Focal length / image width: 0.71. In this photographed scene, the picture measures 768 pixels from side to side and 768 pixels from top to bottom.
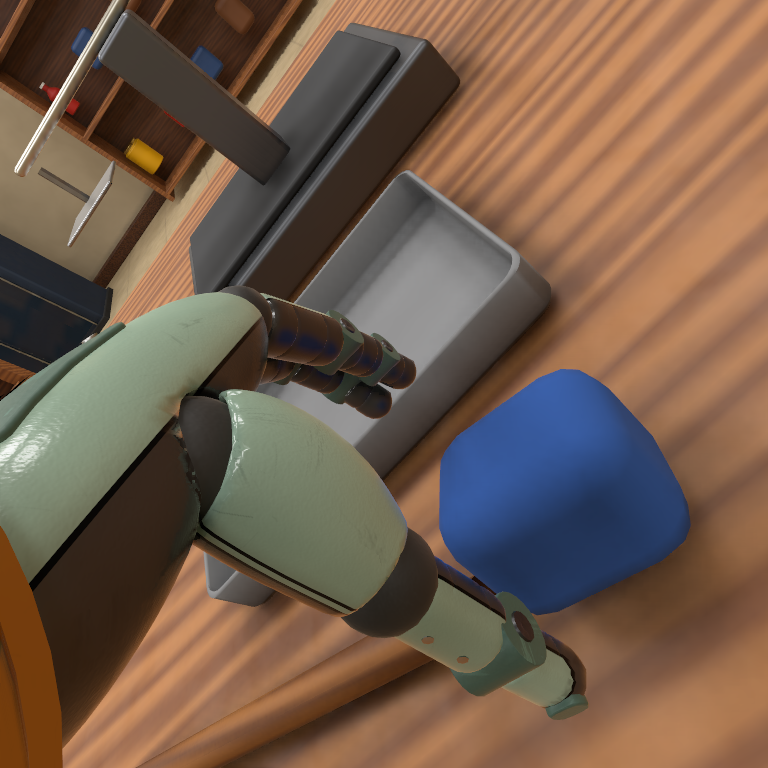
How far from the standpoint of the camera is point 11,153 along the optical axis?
4742mm

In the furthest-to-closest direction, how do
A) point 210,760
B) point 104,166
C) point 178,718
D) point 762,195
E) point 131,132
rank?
point 104,166
point 131,132
point 178,718
point 210,760
point 762,195

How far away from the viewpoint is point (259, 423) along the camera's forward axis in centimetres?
7.8

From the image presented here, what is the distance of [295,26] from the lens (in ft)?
14.649

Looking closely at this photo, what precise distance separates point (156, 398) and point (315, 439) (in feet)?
0.074

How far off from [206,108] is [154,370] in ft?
1.253

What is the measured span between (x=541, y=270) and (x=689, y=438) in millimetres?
106

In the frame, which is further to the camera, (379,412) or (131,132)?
(131,132)

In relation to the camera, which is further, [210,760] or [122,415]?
[210,760]

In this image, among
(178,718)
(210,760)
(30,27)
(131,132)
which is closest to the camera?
(210,760)

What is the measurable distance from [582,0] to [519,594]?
33.3 centimetres

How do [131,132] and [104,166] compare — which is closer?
[131,132]

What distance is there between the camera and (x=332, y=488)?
0.081m

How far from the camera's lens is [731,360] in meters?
0.175

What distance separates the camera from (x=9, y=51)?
4078mm

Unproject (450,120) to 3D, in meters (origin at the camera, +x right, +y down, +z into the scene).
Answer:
(0.044, -0.175, 0.369)

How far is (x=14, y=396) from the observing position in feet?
0.229

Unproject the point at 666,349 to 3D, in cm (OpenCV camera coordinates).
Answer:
(9.8, -1.2, 19.2)

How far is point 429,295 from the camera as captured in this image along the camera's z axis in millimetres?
298

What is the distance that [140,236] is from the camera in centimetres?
535.5

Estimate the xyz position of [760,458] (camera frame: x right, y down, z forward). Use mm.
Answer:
(107, 21, 158)

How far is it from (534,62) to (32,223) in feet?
19.466

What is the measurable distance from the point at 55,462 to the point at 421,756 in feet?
0.611
